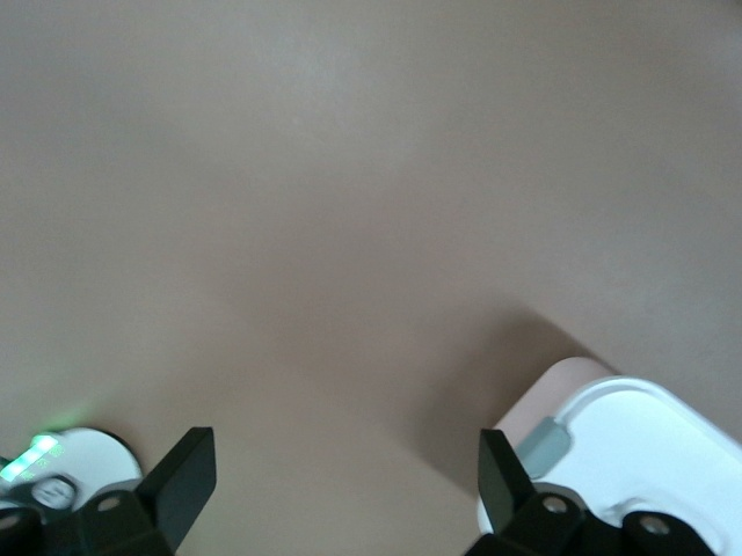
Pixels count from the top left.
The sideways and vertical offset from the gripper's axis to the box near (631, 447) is 26 centimeters right and 12 centimeters down.
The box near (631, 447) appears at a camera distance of 44 centimeters.
